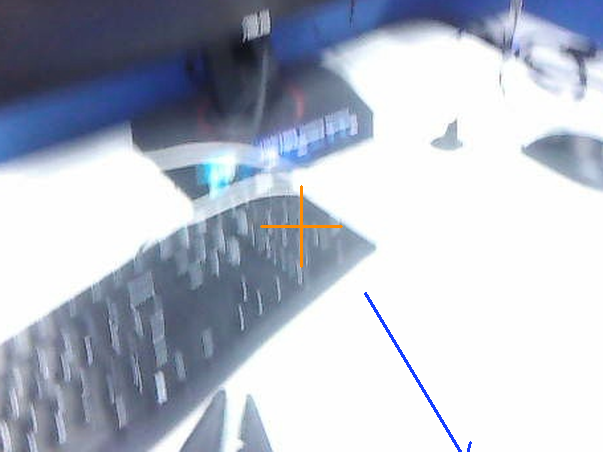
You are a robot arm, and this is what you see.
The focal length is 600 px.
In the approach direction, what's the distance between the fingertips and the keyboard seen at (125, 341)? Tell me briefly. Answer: The keyboard seen at (125, 341): 252 mm.
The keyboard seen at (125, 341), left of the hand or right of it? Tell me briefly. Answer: From what I can see, left.
